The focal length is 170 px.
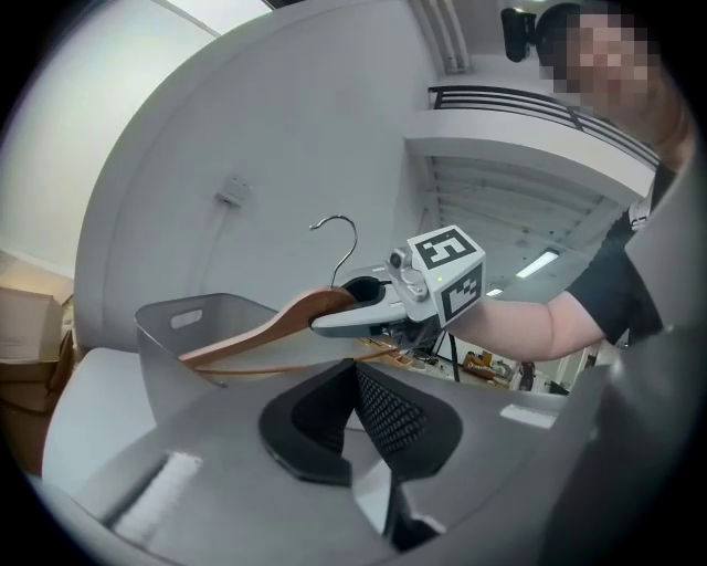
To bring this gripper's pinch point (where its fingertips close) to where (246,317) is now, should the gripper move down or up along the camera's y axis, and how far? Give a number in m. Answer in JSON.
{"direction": "down", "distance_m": 0.036}

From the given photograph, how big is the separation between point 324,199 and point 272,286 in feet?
1.457

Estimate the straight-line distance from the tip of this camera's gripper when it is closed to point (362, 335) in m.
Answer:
0.062

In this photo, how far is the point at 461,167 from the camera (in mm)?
1429

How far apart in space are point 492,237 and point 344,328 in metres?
3.161

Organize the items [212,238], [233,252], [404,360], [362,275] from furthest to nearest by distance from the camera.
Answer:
[404,360], [233,252], [212,238], [362,275]

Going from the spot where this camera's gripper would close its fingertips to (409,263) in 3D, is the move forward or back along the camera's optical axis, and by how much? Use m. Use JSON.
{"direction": "forward", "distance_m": 0.075}

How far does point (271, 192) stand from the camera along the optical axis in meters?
0.503

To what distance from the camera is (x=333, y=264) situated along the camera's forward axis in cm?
89.4

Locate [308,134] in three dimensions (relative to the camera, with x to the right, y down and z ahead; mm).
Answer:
(-174, -566, 516)

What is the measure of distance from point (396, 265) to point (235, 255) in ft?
1.714

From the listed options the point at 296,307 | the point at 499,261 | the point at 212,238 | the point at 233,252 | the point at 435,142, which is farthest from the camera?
the point at 499,261

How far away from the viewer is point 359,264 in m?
1.119

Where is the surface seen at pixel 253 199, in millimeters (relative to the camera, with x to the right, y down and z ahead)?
(-324, -260, 463)

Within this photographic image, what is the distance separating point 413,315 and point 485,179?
219.8 cm

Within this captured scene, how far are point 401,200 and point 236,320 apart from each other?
1496 millimetres

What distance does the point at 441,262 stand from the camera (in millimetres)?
149

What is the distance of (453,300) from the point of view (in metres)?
0.146

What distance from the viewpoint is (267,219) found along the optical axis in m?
0.529

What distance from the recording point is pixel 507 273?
9.544 ft

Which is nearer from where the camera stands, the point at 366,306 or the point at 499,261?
the point at 366,306

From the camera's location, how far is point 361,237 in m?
1.045

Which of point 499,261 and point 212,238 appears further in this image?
point 499,261

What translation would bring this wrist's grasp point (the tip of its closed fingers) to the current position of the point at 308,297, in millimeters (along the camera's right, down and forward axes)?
(-53, -35, 52)

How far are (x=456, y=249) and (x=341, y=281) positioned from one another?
14.0cm

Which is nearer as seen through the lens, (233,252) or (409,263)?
(409,263)

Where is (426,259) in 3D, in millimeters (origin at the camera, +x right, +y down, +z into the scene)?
(75, -21, 161)
